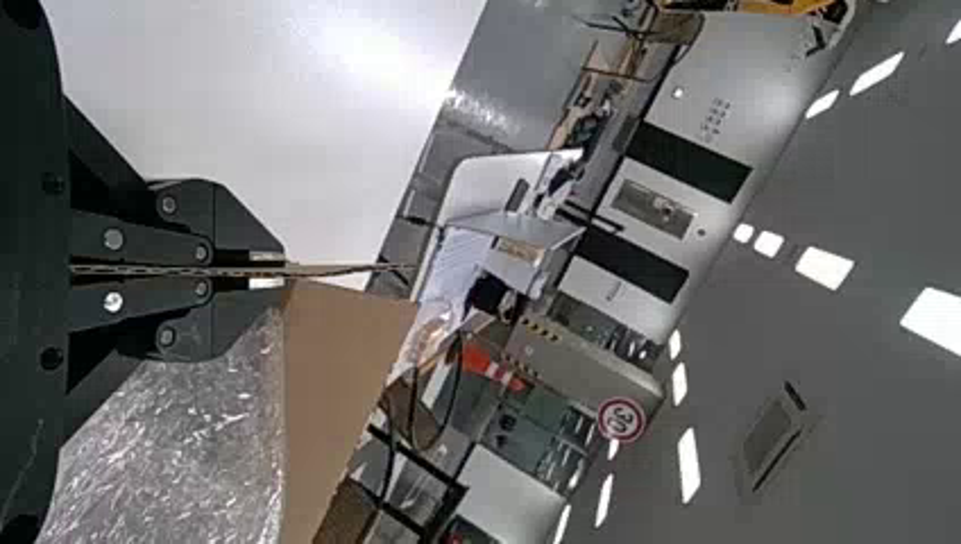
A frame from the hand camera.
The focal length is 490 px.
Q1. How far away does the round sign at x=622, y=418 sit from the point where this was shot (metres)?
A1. 4.808 m

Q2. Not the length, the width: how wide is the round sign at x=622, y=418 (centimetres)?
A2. 43.2 cm

